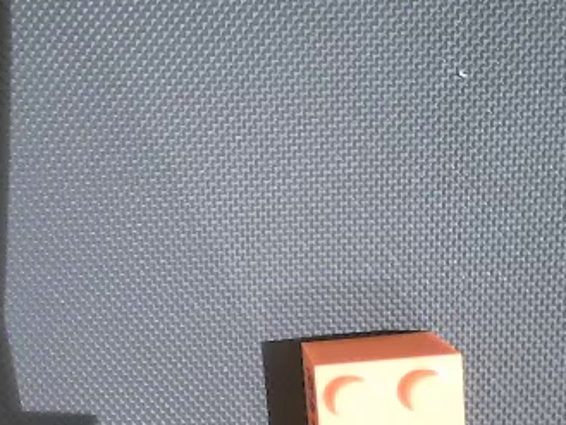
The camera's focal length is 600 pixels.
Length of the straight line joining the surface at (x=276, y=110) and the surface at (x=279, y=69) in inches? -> 0.2 inches
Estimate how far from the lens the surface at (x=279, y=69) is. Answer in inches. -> 3.2 inches
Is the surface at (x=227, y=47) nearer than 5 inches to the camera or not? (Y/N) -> Y
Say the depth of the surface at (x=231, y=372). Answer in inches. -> 3.1 inches
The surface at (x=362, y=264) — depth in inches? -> 3.3 inches
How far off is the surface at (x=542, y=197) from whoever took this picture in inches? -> 3.4 inches
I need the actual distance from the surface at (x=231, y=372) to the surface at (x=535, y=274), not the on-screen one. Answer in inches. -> 1.6 inches
